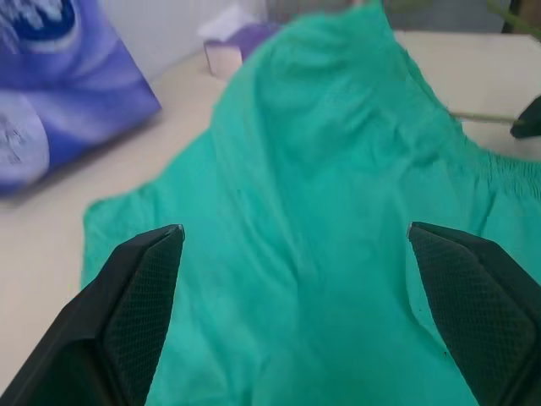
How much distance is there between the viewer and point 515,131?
0.258m

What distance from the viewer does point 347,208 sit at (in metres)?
0.270

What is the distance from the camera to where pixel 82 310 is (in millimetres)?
62

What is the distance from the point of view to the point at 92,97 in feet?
1.388

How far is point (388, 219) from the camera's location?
25.8 centimetres

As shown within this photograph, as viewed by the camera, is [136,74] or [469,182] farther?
[136,74]

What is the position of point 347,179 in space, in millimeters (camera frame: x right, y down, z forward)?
(65, -22, 286)

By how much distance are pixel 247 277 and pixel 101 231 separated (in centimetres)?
16.7

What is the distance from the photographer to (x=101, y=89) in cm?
43.0

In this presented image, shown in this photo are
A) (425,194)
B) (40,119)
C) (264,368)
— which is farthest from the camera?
(40,119)

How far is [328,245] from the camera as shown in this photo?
0.830 ft

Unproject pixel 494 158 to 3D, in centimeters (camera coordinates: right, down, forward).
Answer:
(21.0, -4.4, 31.0)

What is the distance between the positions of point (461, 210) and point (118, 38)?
45.8 centimetres

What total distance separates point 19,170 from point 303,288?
348mm

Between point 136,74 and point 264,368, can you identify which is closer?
point 264,368

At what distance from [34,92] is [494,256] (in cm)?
46.7

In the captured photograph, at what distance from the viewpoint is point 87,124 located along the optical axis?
0.419 m

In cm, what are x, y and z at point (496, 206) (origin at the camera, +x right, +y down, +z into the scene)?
(17.6, 0.1, 25.9)

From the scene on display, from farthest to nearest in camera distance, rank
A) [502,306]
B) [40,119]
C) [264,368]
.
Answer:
[40,119]
[264,368]
[502,306]

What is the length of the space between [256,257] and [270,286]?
27 millimetres

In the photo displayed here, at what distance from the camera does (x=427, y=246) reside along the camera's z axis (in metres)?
0.094

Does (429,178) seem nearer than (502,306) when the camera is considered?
No

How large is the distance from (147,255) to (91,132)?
1.349 ft
